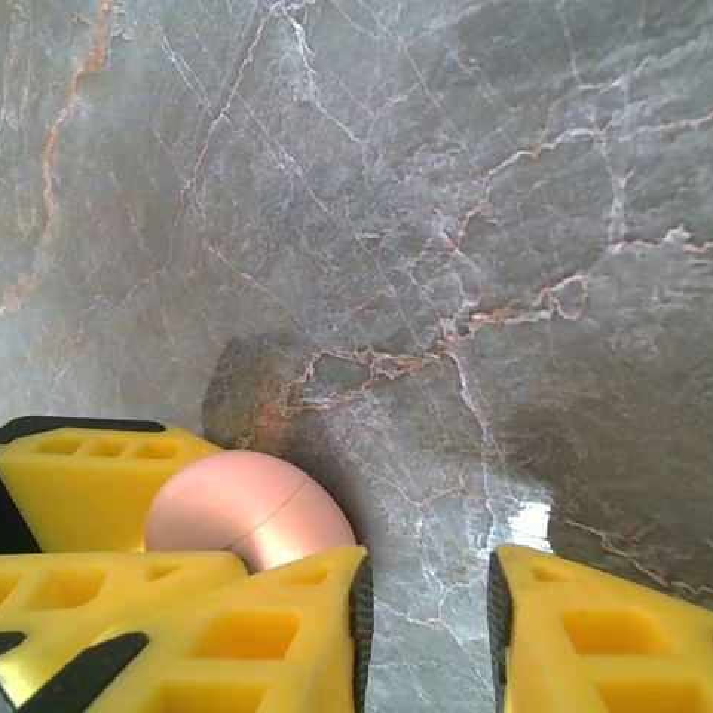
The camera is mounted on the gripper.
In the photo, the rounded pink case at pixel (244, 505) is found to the left of the gripper.
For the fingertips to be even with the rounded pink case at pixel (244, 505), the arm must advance 2.3 cm.
